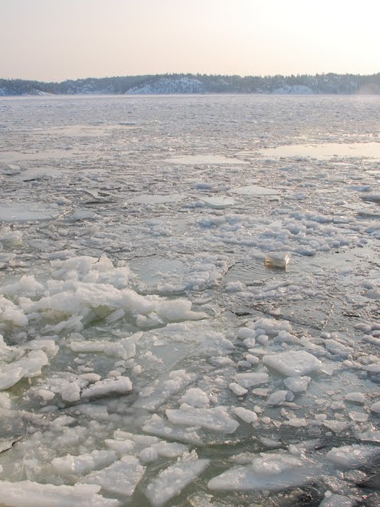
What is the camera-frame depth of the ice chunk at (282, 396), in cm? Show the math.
Edge pixels: (267, 402), (292, 393)
Actual size across the view ≈ 13.0 cm
Size in the image = √((292 - 267)² + (402 - 393)²) = 27 px
Focal length ≈ 480 px
Distance from the camera = focal length · actual size / size in the image = 480 · 13.0 / 27 = 231.1 cm
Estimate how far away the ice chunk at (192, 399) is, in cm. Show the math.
Edge pixels: (181, 397), (209, 403)
Actual size across the view ≈ 13.6 cm
Size in the image = √((209 - 181)² + (403 - 397)²) = 29 px
Distance from the camera = focal length · actual size / size in the image = 480 · 13.6 / 29 = 225.1 cm
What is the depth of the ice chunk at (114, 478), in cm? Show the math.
Edge pixels: (83, 478), (141, 478)
Actual size across the view ≈ 21.4 cm
Size in the image = 141 - 83 = 58 px
Distance from the camera = focal length · actual size / size in the image = 480 · 21.4 / 58 = 177.1 cm
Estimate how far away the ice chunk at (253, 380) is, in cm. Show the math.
Edge pixels: (234, 380), (268, 379)
Actual size across the view ≈ 17.2 cm
Size in the image = √((268 - 234)² + (380 - 379)²) = 34 px
Distance from the camera = focal length · actual size / size in the image = 480 · 17.2 / 34 = 242.8 cm
